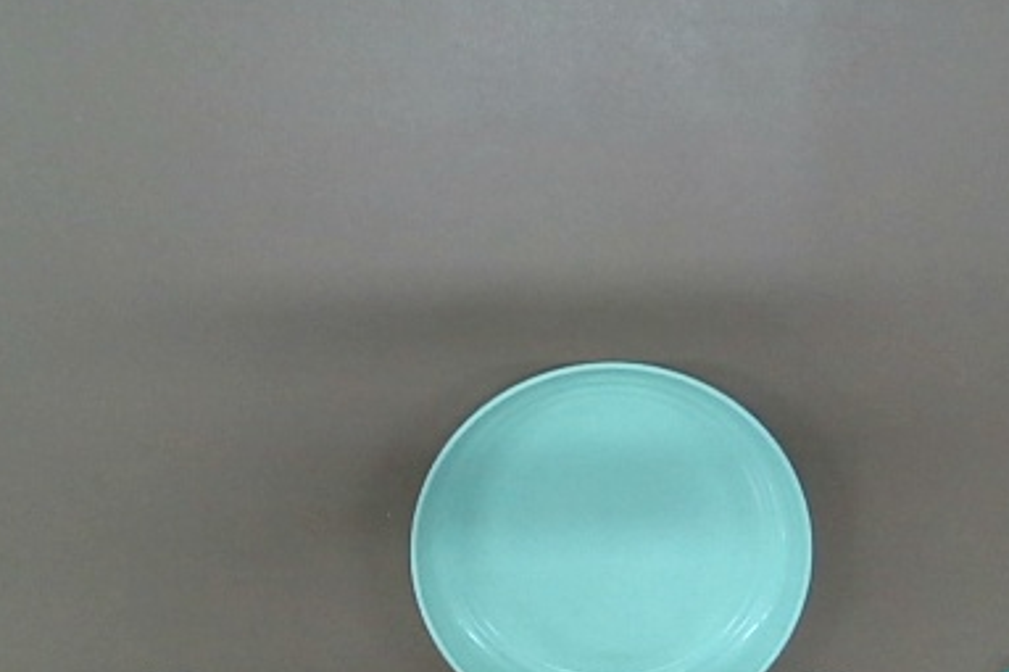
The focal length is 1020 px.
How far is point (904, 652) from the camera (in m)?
0.539
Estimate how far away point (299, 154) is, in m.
0.497
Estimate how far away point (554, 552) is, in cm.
52.6
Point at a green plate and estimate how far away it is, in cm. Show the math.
Position in the image: (615, 523)
Endpoints: (412, 552), (810, 552)
Size in the image = 810 - 412 = 398 px
True size ≈ 19.7 cm
Depth = focal length × true size / size in the image = 1020 × 19.7 / 398 = 50.5 cm
